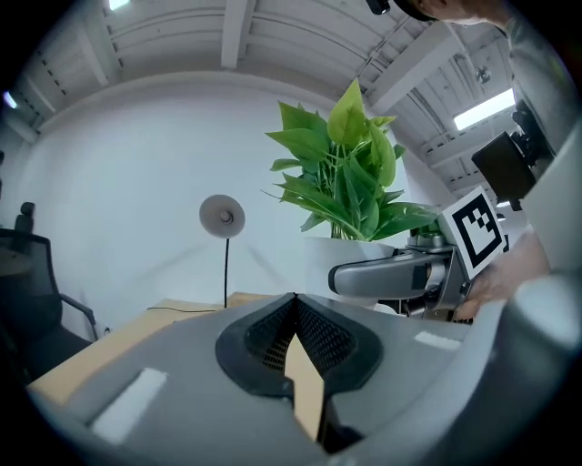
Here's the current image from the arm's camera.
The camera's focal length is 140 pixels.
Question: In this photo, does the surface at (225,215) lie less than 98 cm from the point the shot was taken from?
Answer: yep

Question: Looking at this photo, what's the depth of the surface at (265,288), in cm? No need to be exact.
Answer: 74 cm

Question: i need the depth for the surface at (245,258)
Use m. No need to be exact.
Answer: 0.73 m

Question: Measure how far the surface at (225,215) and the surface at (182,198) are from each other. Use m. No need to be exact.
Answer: 0.50 m

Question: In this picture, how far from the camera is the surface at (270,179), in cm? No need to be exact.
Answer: 84 cm

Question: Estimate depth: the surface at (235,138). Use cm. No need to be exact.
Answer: 80 cm

